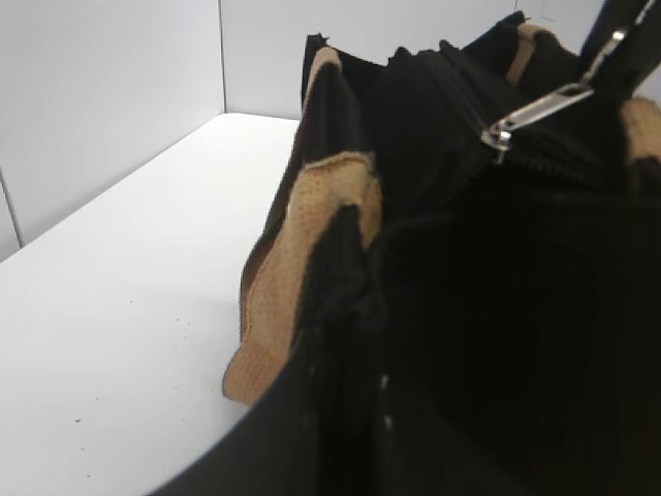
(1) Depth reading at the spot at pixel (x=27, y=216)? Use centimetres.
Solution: 45.0
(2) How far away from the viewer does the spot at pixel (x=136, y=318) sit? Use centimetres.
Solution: 35.5
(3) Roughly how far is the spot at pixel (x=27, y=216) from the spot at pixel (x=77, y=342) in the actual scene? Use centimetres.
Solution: 17.8
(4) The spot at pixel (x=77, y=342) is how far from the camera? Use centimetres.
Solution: 33.2
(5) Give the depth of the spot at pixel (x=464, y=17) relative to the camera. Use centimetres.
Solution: 66.8
